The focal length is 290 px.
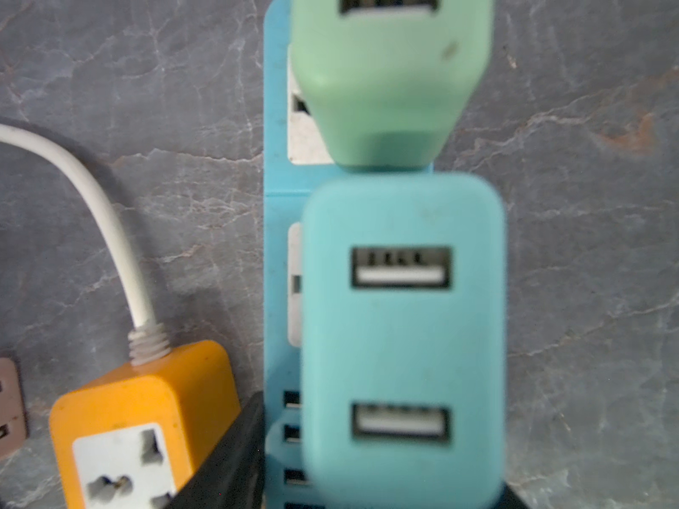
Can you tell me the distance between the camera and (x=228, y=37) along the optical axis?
116mm

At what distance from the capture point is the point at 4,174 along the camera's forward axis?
135 mm

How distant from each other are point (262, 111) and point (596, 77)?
0.124 metres

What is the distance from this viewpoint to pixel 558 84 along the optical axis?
10.0 cm

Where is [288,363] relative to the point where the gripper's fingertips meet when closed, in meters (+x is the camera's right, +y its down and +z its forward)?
(-0.015, -0.018, -0.011)

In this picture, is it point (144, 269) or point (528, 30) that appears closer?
point (528, 30)

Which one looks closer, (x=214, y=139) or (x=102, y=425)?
(x=102, y=425)

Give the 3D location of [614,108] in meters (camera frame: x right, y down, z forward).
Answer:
(0.097, -0.048, 0.097)

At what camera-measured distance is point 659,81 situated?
0.095 meters

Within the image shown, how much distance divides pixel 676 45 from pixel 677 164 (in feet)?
0.126

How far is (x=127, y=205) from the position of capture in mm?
126

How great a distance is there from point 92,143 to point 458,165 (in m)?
0.156

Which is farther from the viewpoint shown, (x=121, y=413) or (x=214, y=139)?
(x=214, y=139)

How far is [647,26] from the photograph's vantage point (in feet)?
0.311

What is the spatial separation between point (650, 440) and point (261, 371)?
14.3cm

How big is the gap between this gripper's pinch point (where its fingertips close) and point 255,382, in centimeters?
4.3

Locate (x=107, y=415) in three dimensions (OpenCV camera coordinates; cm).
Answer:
(-7.5, 4.9, 9.5)

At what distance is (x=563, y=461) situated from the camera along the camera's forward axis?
4.12 inches

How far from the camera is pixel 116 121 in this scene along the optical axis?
125mm

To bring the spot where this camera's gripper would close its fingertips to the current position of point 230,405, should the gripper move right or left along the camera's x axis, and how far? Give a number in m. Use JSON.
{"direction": "left", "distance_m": 0.043}

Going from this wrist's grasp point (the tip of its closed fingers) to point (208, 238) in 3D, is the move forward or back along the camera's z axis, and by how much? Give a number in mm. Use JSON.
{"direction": "forward", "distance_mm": 25}

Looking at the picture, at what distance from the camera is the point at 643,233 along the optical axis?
0.098 metres

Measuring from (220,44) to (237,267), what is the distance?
87 mm

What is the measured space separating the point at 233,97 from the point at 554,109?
0.123 m

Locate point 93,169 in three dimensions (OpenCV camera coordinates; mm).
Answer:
(-109, -35, 128)
